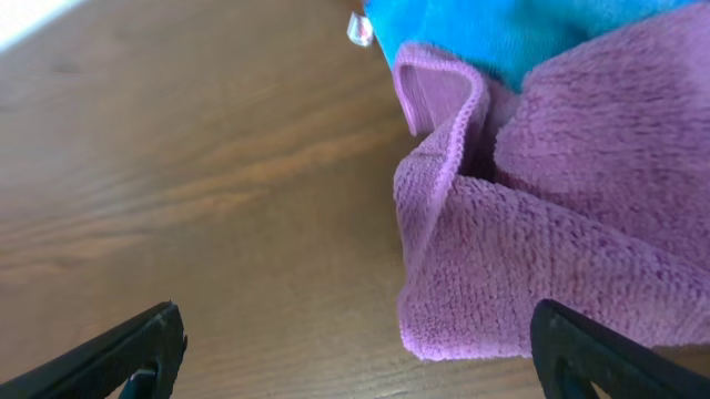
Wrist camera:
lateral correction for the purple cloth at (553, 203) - right
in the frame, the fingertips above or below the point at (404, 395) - above
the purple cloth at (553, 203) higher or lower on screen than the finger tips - higher
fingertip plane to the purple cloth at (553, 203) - 0.038 m
